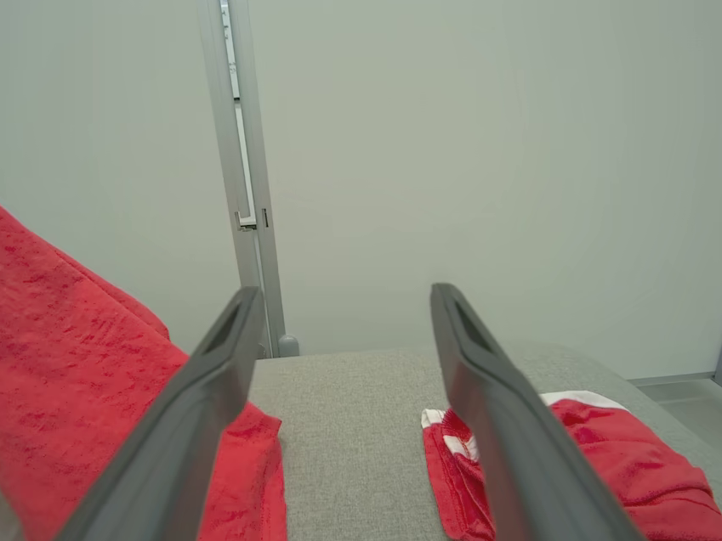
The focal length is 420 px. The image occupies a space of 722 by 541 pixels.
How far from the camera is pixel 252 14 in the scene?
665 millimetres

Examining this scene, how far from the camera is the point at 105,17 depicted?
25.01 inches

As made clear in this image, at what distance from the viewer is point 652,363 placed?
0.938 meters

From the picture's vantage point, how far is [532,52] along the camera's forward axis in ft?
2.378

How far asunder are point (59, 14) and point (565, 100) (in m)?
0.868

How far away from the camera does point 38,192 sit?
700 mm

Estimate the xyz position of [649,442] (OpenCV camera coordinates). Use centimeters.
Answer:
(20.8, 12.4, 31.4)

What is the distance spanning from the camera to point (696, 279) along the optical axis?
34.78 inches

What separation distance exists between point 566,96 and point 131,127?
2.494 ft

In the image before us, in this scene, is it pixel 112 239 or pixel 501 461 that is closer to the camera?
pixel 501 461

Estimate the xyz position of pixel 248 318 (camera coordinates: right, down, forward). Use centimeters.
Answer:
(-2.6, 1.1, 9.5)

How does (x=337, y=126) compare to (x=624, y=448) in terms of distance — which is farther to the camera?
(x=337, y=126)

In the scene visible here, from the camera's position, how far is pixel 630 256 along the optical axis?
2.803 feet

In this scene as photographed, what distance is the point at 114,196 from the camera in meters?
0.716

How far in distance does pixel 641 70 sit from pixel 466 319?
0.882 meters

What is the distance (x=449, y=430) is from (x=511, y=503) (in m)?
0.296
